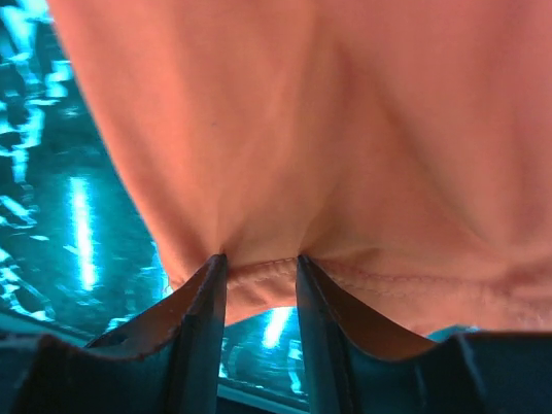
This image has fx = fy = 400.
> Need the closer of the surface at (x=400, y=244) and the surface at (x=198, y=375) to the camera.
the surface at (x=198, y=375)
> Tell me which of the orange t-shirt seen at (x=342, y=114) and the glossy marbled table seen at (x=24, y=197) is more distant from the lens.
the glossy marbled table
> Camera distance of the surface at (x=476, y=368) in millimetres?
33 mm
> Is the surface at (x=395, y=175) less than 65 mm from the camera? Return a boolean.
false
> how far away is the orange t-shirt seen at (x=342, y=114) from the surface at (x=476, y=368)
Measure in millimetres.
93 mm
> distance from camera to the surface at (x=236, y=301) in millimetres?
158 mm
